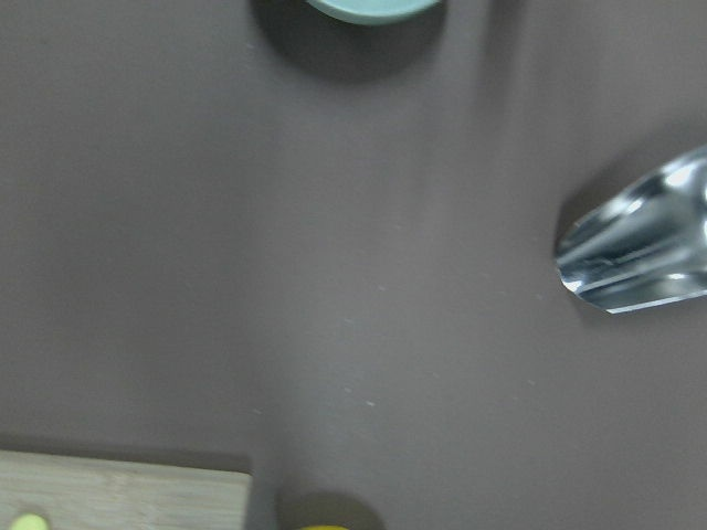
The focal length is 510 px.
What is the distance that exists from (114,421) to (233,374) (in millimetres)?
87

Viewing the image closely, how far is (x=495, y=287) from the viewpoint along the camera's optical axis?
367 mm

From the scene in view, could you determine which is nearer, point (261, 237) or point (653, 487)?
point (261, 237)

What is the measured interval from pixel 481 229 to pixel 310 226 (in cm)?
12.0

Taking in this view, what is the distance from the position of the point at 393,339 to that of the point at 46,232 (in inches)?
9.65

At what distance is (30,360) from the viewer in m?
0.34

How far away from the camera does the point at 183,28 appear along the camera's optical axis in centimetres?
33.7

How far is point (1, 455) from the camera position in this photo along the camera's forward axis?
0.34 metres

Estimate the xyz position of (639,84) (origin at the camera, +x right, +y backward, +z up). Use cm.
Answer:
(20.4, -36.5, 12.8)

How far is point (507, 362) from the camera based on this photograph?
14.63 inches

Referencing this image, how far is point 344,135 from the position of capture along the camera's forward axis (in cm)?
35.1

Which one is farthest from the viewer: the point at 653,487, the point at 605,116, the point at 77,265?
the point at 653,487

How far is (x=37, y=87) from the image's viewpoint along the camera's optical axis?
1.088 ft

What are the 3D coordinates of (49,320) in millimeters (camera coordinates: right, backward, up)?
(-205, -342, -39)

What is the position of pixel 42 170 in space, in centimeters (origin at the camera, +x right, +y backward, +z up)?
(-20.5, -33.5, 6.1)

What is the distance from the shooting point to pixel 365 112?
351mm

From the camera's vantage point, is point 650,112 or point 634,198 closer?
point 634,198

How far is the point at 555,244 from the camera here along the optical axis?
36.8cm

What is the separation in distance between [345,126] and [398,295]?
12.3 cm

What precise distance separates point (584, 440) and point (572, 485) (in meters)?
0.04

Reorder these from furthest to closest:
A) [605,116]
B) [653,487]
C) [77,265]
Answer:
[653,487], [605,116], [77,265]

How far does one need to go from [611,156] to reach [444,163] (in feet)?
0.40
